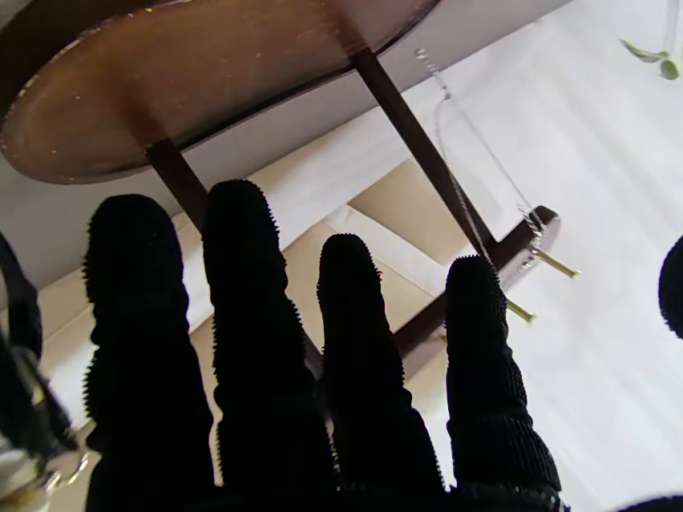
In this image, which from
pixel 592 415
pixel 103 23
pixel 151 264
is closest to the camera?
pixel 151 264

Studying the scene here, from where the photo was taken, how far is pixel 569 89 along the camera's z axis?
607 mm

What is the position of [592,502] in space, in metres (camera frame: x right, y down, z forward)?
(0.272, 0.268, 0.471)

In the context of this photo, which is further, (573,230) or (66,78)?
(573,230)

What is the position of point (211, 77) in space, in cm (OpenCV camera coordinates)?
(-5.5, -7.6, 18.5)

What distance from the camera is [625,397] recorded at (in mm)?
509

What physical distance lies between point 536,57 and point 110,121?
61.7 cm

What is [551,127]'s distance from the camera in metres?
0.58

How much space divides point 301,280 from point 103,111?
0.28m

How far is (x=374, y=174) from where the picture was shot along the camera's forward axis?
483 millimetres

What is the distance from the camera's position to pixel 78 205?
0.865 ft

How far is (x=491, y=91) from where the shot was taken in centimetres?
56.7

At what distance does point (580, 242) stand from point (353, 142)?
0.32 metres

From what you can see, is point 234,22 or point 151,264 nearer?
point 151,264

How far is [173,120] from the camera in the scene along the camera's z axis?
203mm

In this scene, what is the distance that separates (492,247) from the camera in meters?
0.28

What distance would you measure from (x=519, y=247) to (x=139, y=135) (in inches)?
8.81

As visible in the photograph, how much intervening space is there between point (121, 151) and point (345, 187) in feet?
0.94

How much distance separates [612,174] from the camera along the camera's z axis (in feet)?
1.94

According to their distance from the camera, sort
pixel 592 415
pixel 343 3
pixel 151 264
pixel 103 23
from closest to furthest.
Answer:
1. pixel 151 264
2. pixel 103 23
3. pixel 343 3
4. pixel 592 415

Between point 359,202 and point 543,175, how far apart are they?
0.26 metres

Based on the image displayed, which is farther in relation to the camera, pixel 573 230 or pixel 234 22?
pixel 573 230

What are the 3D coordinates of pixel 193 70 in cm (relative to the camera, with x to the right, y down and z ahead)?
(-5.8, -7.3, 17.1)
